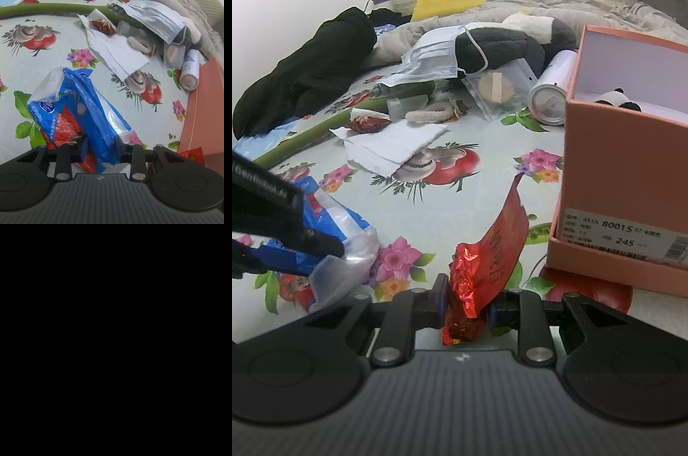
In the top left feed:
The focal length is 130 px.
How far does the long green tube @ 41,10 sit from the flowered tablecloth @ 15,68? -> 173 mm.
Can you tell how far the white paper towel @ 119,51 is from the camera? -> 256 mm.
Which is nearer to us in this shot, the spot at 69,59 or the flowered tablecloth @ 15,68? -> The flowered tablecloth @ 15,68.
